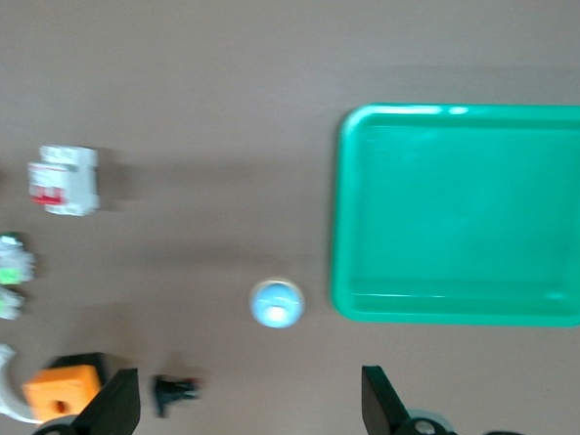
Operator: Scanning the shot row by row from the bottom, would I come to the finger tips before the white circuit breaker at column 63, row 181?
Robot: Yes.
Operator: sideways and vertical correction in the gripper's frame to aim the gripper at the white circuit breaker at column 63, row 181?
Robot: Move 221 millimeters left and 91 millimeters up.
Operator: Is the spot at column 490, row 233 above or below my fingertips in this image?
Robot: The spot at column 490, row 233 appears above the fingertips in the image.
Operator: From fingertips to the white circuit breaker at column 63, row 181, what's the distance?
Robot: 358 millimeters away.
